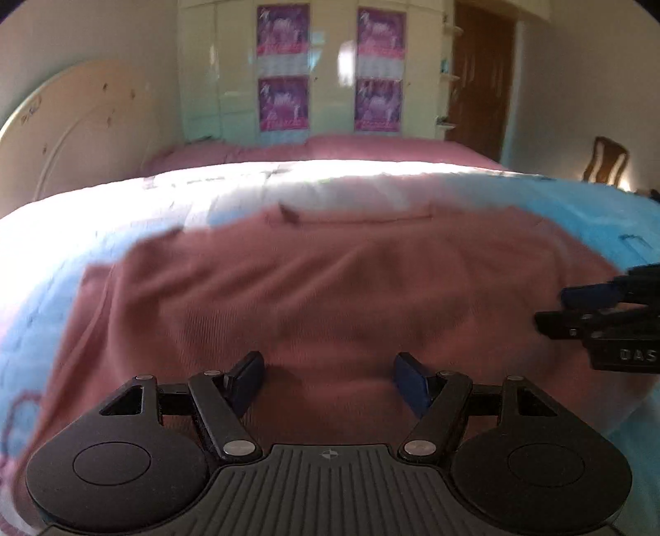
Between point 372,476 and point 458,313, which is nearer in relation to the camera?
point 372,476

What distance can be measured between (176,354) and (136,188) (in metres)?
0.390

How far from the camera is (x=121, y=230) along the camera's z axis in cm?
30.3

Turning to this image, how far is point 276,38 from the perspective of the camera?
1.794 m

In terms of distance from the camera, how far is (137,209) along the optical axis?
34.7 cm

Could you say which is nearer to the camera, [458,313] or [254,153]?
[458,313]

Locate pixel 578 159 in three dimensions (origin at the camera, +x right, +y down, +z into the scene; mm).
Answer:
(2398, -1239, 2113)

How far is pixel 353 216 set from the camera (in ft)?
1.038

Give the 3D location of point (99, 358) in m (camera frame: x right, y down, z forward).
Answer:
(-0.152, 0.047, 0.154)

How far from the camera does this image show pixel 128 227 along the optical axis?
0.308 m

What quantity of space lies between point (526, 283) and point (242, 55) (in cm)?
257.1

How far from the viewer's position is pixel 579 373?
15.2 cm

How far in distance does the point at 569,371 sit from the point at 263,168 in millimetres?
453

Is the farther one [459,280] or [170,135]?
[170,135]

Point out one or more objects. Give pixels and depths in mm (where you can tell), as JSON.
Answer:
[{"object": "brown door", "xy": [483, 78], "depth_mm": 2505}, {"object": "cream headboard", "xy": [82, 124]}, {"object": "pink knitted garment", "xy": [330, 280], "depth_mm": 203}, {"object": "wooden chair", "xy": [606, 161]}, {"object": "pink blanket", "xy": [330, 151], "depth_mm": 1456}]

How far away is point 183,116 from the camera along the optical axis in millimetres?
2021

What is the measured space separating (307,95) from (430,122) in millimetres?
1144

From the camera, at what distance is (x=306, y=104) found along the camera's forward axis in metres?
2.193
